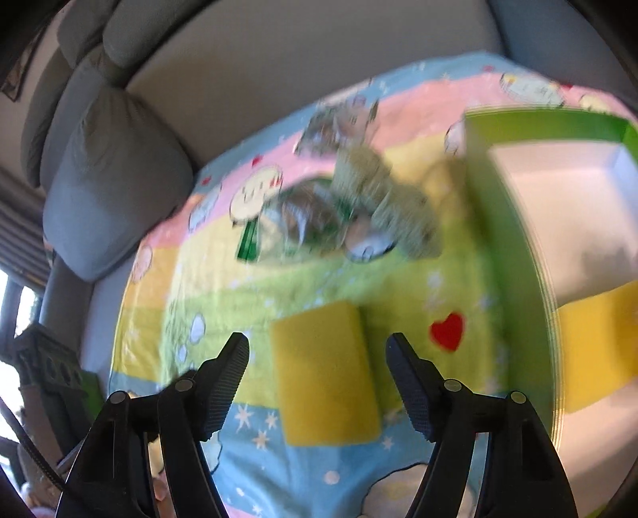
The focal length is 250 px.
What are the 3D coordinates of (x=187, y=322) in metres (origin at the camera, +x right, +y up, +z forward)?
(-0.167, -0.064, 0.283)

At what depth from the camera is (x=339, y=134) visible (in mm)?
226

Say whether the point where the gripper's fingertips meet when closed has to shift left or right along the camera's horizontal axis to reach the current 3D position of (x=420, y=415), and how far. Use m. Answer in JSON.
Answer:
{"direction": "right", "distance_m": 0.034}

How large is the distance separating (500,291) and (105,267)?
2.690 ft

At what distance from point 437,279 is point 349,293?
6.8 cm

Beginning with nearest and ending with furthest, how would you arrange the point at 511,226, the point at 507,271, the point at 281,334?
the point at 511,226 → the point at 507,271 → the point at 281,334

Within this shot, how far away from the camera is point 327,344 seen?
15.2 centimetres

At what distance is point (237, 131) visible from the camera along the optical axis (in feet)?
1.453

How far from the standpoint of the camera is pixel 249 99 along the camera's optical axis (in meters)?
0.387

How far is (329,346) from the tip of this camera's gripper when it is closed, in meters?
0.025

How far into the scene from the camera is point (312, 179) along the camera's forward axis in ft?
0.605

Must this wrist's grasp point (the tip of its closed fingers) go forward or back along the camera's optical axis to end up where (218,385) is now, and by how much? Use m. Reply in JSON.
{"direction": "back", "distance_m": 0.052}

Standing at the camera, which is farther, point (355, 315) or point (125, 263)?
point (125, 263)

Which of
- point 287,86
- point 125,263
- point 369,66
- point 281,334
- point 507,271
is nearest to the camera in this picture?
point 507,271

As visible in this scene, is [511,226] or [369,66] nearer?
[511,226]

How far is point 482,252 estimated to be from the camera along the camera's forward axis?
0.145 metres

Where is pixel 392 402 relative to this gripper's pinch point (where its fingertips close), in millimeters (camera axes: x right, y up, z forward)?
(48, -49, 12)

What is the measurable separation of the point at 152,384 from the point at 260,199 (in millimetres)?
334

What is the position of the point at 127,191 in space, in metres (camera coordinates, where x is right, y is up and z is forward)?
(-0.375, 0.161, 0.359)

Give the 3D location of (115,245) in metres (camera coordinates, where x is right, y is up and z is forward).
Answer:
(-0.478, 0.066, 0.437)

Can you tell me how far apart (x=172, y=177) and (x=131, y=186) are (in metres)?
0.089

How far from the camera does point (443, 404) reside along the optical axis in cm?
6.5

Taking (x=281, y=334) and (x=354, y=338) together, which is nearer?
(x=354, y=338)

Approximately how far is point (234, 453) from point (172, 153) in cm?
52.7

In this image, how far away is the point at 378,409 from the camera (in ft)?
0.469

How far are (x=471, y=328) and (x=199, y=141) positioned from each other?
1.936 feet

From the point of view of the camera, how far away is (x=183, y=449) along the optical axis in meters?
0.044
